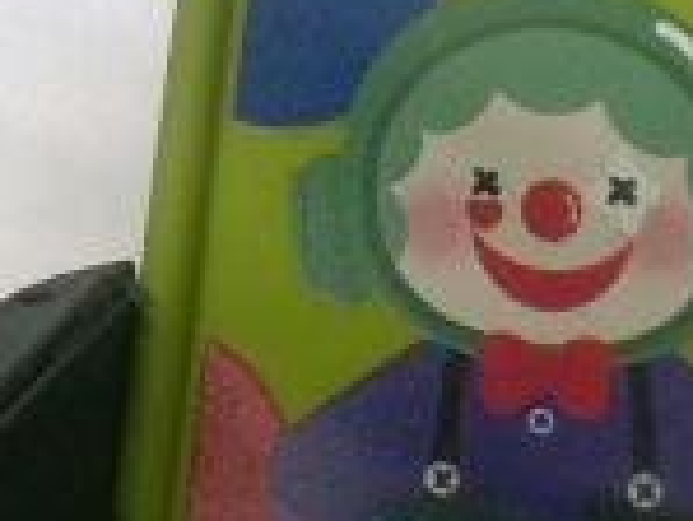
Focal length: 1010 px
Can you tell how far the spot at 137,174 is from the camera? Answer: 0.211 metres
In this picture, how far from the camera is the spot at 244,234? Answer: 0.089 metres
How far into the scene is the spot at 667,62, counting from the camera? Answer: 0.086 metres
Let me know the depth of the spot at 67,48. Answer: 0.226 metres
Can you measure the spot at 286,276 to the spot at 244,234? Answer: 0.005 metres
